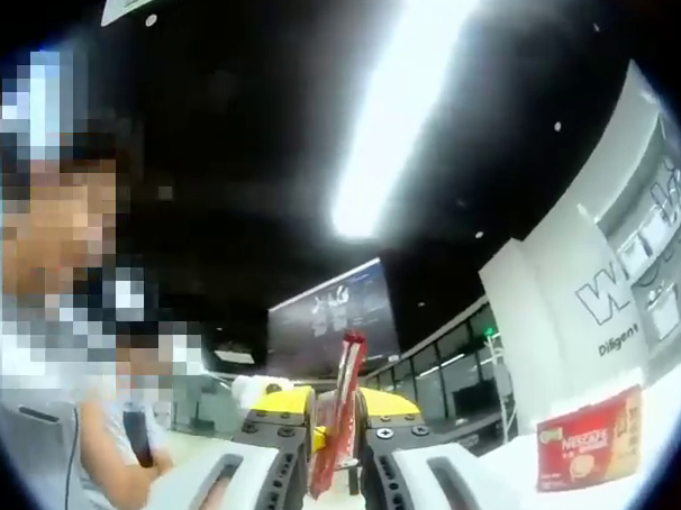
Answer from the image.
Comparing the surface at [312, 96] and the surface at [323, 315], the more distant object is the surface at [312, 96].
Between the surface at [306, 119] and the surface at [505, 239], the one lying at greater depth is the surface at [505, 239].
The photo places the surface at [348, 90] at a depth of one hundred thirty-six centimetres.
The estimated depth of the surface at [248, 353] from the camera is four hundred thirty-five centimetres.
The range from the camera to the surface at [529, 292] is one hundred ninety-seven centimetres.
